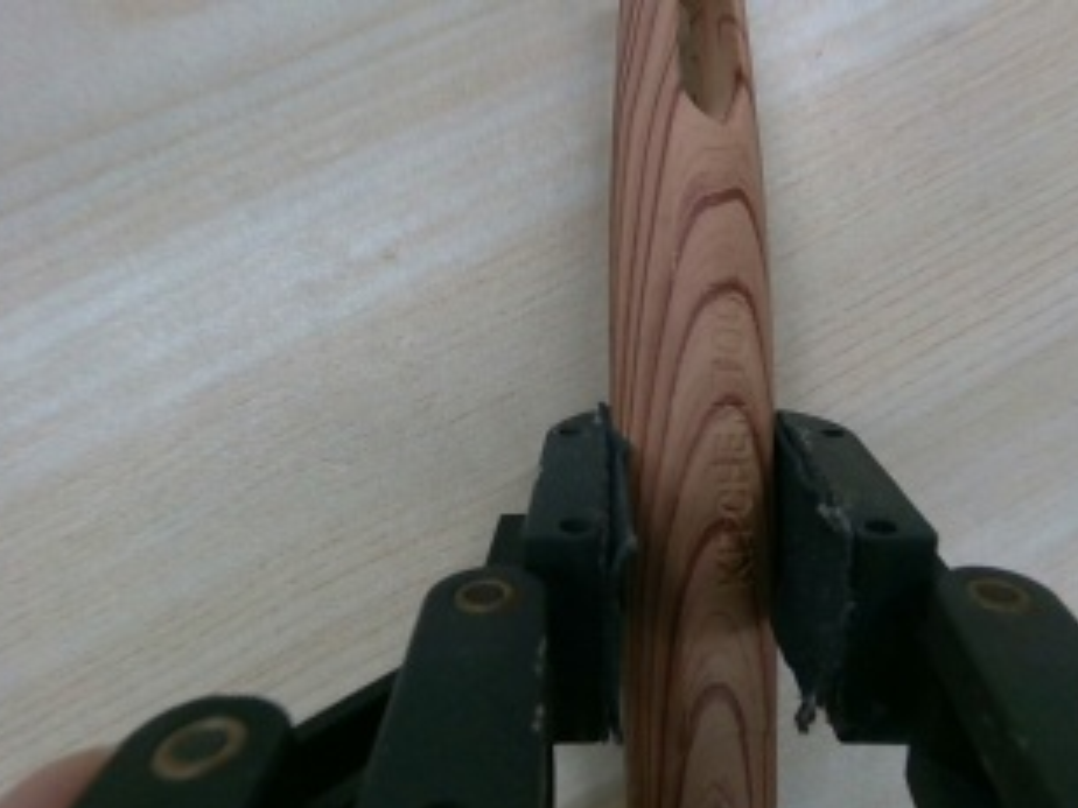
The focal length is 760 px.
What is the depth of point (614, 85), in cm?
11.1
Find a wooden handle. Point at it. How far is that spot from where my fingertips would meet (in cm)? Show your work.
Where the fingertips would meet: at (698, 470), depth ≈ 11.4 cm
Wooden handle: at (691, 320), depth ≈ 9.2 cm
Ahead = object depth − fingertip depth = 9.2 − 11.4 = -2.2 cm
Right of the fingertips ≈ -0.3 cm
Down from the fingertips ≈ -2.0 cm
Distance = √(ahead² + right² + down²) = √((-2.2)² + (-0.3)² + (-2.0)²) = 3.0 cm
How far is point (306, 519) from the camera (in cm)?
11.5
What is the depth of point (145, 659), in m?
0.114
